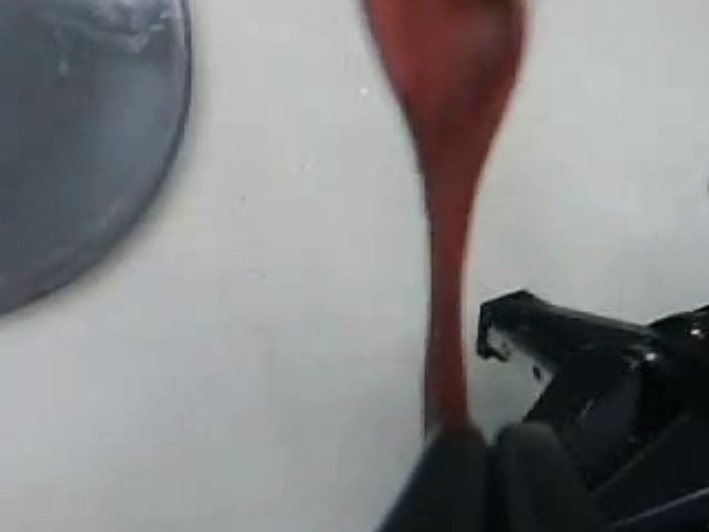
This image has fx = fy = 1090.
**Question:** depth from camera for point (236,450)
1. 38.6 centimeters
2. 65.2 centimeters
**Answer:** 1. 38.6 centimeters

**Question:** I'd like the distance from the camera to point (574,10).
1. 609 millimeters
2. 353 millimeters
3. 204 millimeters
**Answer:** 1. 609 millimeters

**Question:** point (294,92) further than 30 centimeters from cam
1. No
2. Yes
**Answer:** 2. Yes

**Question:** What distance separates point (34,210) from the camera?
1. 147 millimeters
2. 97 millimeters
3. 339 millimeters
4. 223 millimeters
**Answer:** 3. 339 millimeters

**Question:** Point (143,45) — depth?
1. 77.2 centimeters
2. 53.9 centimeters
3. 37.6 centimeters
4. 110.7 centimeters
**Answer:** 3. 37.6 centimeters

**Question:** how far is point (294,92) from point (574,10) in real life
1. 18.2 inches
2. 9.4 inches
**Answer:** 2. 9.4 inches

